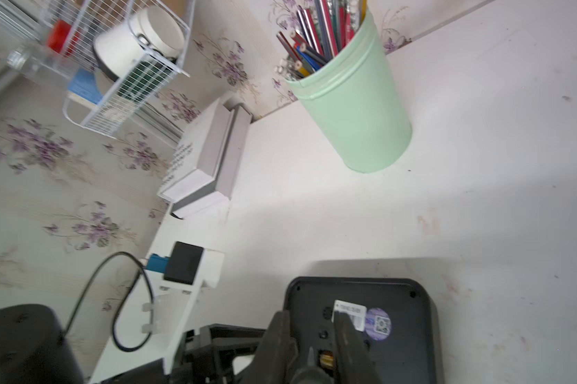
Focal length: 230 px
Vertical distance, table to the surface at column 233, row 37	0.157 m
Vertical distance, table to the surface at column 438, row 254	0.000 m
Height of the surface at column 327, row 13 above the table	0.163 m
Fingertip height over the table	0.166 m
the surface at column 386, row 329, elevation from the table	0.037 m
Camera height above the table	0.256 m
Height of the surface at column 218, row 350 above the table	0.117 m
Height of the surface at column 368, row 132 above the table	0.067 m
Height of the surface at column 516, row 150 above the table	0.000 m
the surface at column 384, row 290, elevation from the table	0.036 m
